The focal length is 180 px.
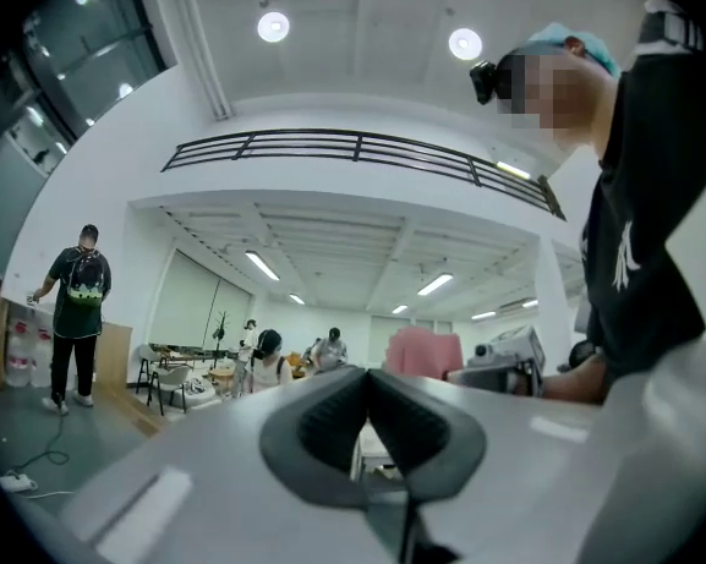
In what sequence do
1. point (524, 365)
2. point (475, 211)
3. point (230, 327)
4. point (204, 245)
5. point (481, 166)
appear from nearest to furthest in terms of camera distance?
point (524, 365)
point (475, 211)
point (481, 166)
point (204, 245)
point (230, 327)

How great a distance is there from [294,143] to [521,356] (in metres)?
2.962

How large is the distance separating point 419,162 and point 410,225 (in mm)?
937

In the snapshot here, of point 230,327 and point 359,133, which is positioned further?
point 230,327

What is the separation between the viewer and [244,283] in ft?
17.978

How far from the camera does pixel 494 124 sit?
2.431 metres

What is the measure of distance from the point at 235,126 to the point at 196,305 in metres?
4.028

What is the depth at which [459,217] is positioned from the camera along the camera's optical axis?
63.81 inches

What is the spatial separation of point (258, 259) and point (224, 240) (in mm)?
1019

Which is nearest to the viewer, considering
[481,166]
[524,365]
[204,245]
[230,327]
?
[524,365]

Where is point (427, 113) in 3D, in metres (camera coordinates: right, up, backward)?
(1.395, 3.257, -2.593)

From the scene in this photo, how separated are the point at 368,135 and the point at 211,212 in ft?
8.697

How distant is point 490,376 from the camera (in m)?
0.187

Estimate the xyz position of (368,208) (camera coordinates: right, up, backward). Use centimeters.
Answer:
(15.3, 72.8, -173.5)

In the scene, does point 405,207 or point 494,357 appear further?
point 405,207

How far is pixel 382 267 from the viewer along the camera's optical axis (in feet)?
11.685

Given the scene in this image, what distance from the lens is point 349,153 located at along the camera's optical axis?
209.1cm

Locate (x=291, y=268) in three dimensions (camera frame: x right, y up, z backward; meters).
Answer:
(-1.426, 0.308, -4.190)

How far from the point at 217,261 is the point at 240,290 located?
158.5cm

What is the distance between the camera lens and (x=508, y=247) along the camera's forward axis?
2328mm

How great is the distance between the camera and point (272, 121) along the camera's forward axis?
2521 millimetres

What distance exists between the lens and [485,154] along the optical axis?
2.414 meters

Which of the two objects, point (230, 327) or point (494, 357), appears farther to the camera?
point (230, 327)
